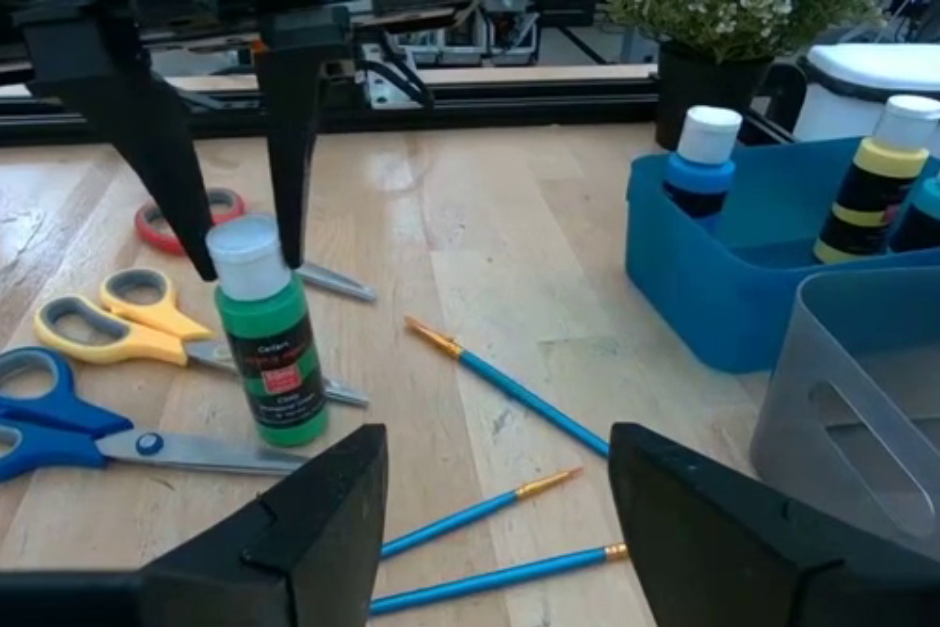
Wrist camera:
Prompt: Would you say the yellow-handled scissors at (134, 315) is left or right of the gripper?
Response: Left

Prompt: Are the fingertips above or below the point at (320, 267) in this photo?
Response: Below

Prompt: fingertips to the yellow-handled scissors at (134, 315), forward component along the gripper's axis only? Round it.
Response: Approximately 21 centimetres

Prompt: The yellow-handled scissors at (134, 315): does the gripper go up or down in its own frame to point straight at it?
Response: Down

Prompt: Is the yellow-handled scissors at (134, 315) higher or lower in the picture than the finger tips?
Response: Higher

